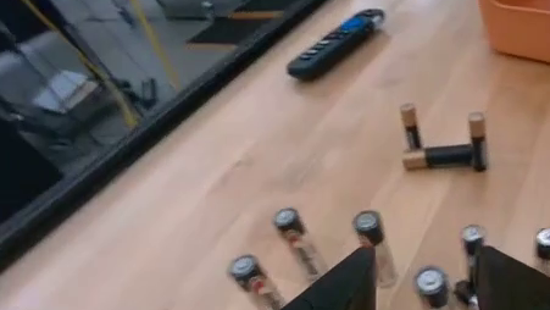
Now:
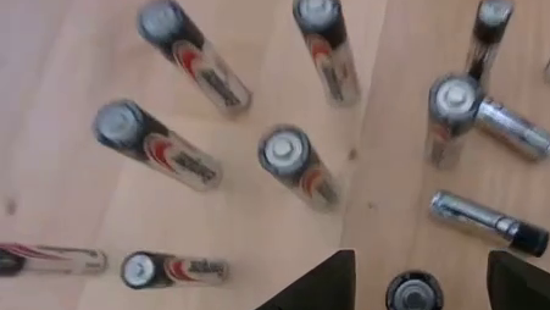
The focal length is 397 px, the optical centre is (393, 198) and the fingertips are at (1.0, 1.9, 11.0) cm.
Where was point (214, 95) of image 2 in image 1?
[303, 265]
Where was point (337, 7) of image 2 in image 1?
[377, 221]
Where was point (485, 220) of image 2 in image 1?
out of view
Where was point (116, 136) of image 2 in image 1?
[238, 272]
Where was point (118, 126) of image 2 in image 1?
[242, 267]
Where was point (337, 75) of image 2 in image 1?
[377, 263]
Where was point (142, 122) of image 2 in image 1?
[253, 267]
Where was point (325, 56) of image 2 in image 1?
[368, 249]
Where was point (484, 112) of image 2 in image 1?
[475, 305]
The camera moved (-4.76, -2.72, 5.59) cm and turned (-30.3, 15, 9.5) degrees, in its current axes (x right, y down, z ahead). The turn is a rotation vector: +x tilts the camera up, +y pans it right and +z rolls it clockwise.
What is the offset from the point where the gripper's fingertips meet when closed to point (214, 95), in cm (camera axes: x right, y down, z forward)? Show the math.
Match in image 1: (303, 265)
Lens distortion: small
Without the rotation = (303, 265) rotated by (30.3, -15, -9.5) degrees = (170, 70)
Disparity in x = 170 - 214 = -44 px
Pixels from centre = 170 - 393 = -223 px
Depth = (focal length * move right - pixels from centre * move ahead) / disparity = (397 * (-4.76) - (-223) * 5.59) / (-44) = (-1889.72 - (-1246.57)) / (-44) = -643.15 / (-44) = 14.6 cm
Right of the camera = (x - centre x) * depth / focal length = (214 - 393) * 14.6 / 397 = -6.6 cm
Down from the camera = (y - centre y) * depth / focal length = (95 - 198) * 14.6 / 397 = -3.8 cm
Offset = (right, down, depth) - fingertips = (-6.6, -3.8, 14.6) - (1.0, 1.9, 11.0) = (-7.6, -5.7, 3.6) cm
Would the fingertips close on that exact spot? no
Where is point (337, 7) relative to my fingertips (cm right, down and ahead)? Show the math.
Match in image 1: (377, 221)
Lens distortion: small
Without the rotation = (377, 221) rotated by (30.3, -15, -9.5) degrees = (243, 4)
Disparity in x = 243 - 337 = -94 px
Pixels from centre = 243 - 393 = -150 px
Depth = (focal length * move right - pixels from centre * move ahead) / disparity = (397 * (-4.76) - (-150) * 5.59) / (-94) = (-1889.72 - (-838.5)) / (-94) = -1051.22 / (-94) = 11.2 cm
Right of the camera = (x - centre x) * depth / focal length = (337 - 393) * 11.2 / 397 = -1.6 cm
Down from the camera = (y - centre y) * depth / focal length = (7 - 198) * 11.2 / 397 = -5.4 cm
Offset = (right, down, depth) - fingertips = (-1.6, -5.4, 11.2) - (1.0, 1.9, 11.0) = (-2.6, -7.3, 0.2) cm
Would the fingertips close on that exact spot? no
